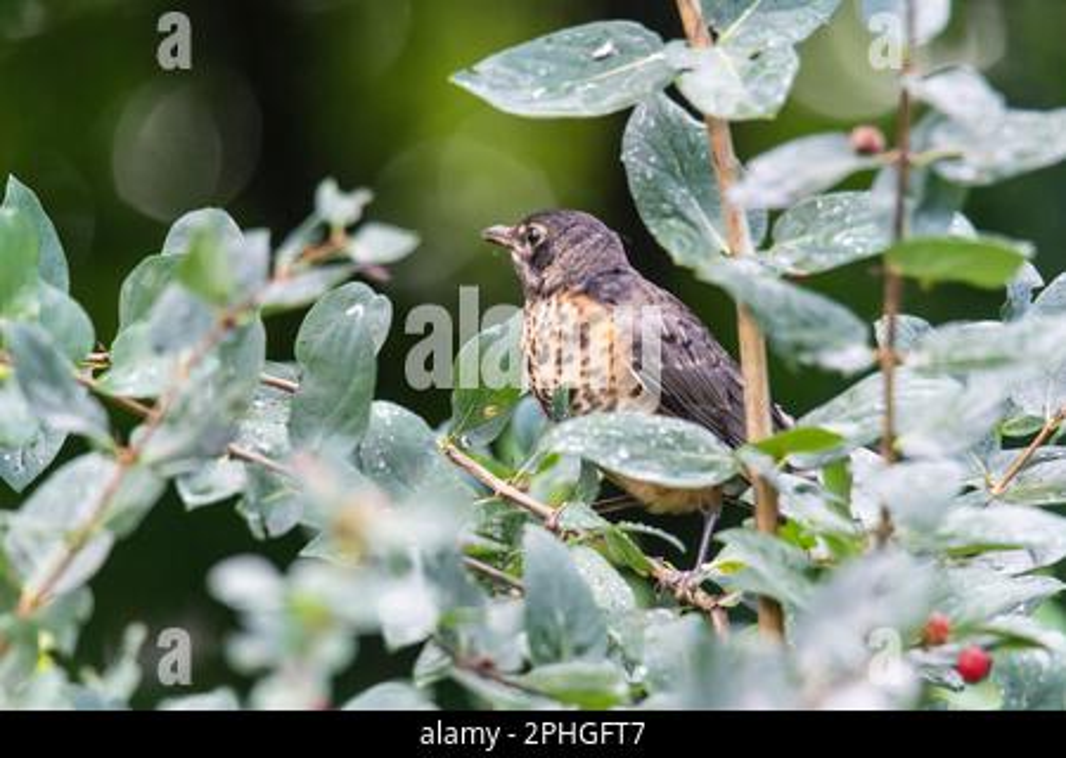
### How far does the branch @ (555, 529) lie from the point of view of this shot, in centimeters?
Approximately 77.0 centimeters.

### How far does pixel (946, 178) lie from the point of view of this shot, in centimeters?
Approximately 63.1 centimeters.

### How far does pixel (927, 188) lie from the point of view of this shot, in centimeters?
Approximately 63.3 centimeters.

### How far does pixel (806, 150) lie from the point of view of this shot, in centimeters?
Approximately 63.3 centimeters.

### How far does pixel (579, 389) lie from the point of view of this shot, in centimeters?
Approximately 109.9 centimeters.

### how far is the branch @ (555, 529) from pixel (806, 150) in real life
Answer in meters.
About 0.175 meters, straight-line.

